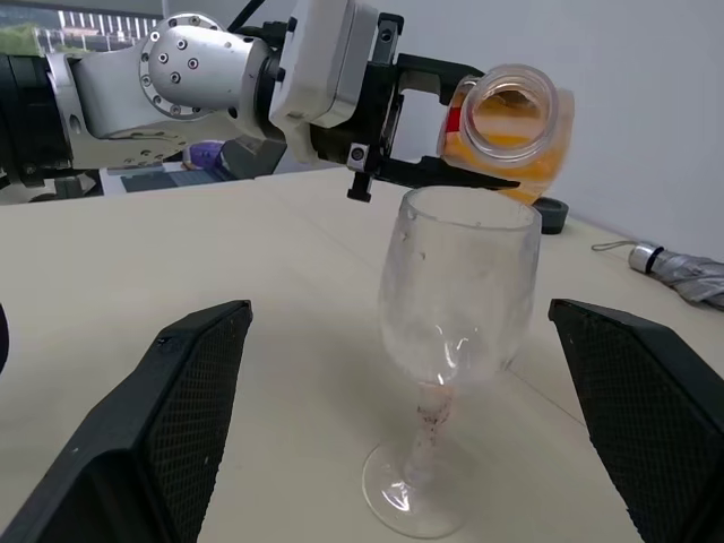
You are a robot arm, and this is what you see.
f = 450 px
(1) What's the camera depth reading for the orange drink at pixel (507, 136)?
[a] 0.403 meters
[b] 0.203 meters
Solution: [b] 0.203 meters
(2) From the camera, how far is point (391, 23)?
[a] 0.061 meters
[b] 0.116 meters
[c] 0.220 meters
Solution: [c] 0.220 meters
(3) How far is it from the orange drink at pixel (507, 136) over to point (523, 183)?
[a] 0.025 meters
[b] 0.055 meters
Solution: [a] 0.025 meters
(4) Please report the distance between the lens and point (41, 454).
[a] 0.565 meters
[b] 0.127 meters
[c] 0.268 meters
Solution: [c] 0.268 meters
